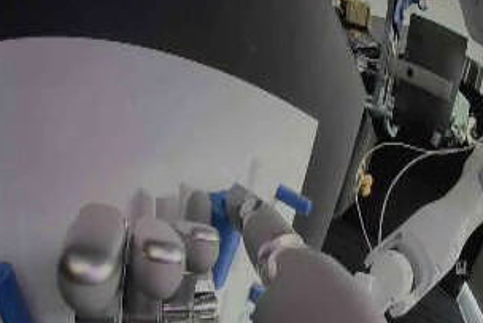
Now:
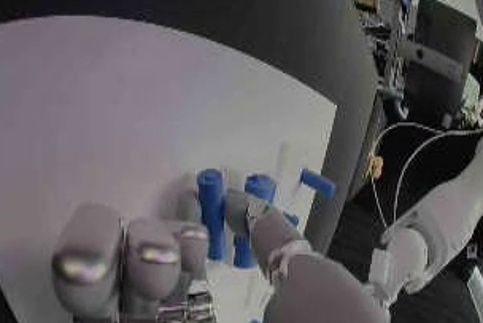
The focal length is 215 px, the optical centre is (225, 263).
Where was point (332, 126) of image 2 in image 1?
[314, 143]
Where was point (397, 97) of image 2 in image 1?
[387, 116]
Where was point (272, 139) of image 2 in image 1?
[244, 156]
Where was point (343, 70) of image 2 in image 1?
[327, 87]
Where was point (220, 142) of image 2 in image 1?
[182, 160]
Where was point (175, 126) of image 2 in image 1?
[131, 144]
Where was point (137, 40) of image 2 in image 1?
[89, 56]
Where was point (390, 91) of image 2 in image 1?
[379, 109]
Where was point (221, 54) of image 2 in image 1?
[183, 68]
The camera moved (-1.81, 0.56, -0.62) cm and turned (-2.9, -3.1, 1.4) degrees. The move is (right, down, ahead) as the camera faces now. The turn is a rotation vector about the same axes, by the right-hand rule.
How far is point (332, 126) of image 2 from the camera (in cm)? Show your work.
In image 1: (314, 143)
Lens distortion: too large to triangulate
Depth ≈ 28.4 cm
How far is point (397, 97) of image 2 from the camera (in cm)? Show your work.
In image 1: (387, 116)
Lens distortion: too large to triangulate
Depth ≈ 73.6 cm
